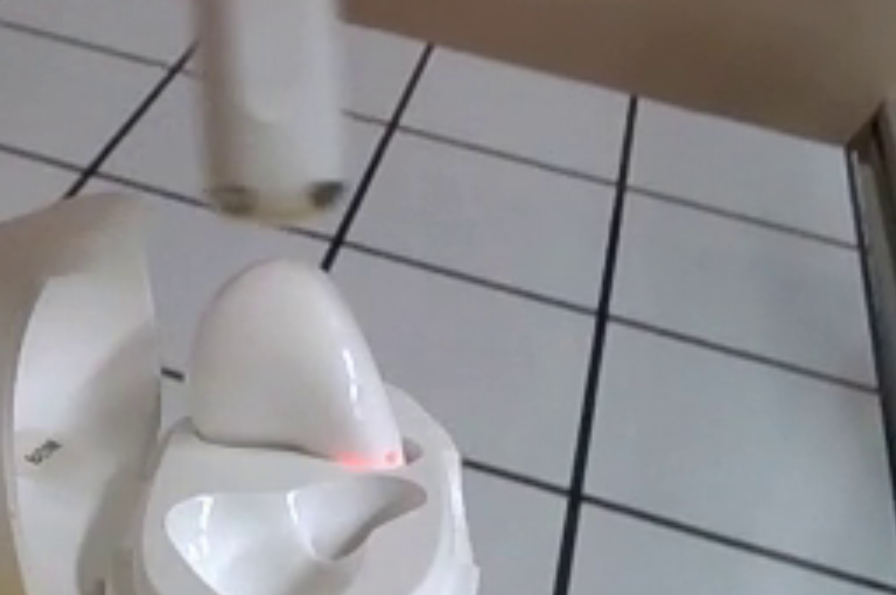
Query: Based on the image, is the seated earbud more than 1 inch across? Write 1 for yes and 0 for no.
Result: 0
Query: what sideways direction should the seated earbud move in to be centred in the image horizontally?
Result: right
